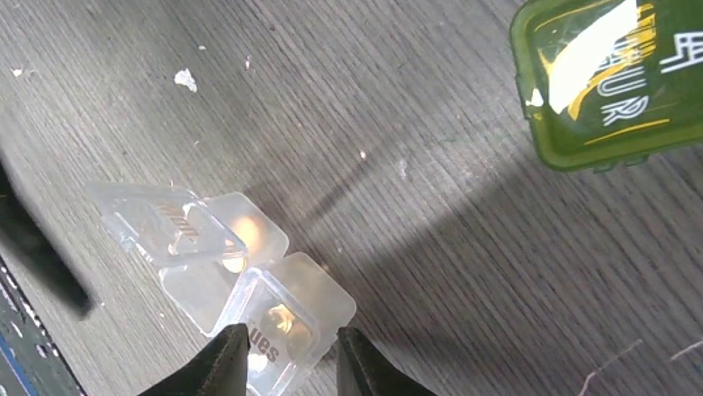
- sensor-to-dark green container at pixel (618, 51) distance (cm): 7.5
- fingertip-to-dark green container at pixel (618, 51) lateral offset (cm): right: 4.9
